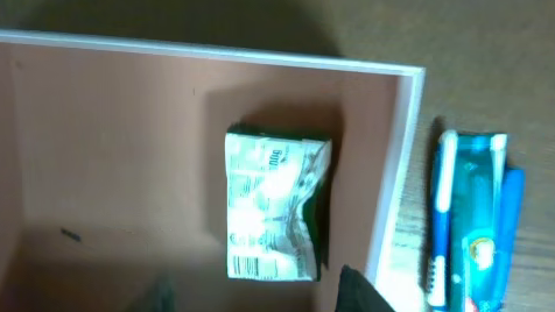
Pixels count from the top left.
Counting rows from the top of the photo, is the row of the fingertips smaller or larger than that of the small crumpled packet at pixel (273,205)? Larger
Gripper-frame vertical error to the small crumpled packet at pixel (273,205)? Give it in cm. Down 4 cm
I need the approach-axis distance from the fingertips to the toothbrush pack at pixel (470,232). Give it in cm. 12 cm
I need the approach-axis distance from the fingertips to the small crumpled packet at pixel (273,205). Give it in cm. 10 cm
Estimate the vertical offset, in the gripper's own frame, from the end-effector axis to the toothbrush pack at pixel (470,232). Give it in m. Down 0.07 m
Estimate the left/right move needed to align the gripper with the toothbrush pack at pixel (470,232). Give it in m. Right 0.14 m
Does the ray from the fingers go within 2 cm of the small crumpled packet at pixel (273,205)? No
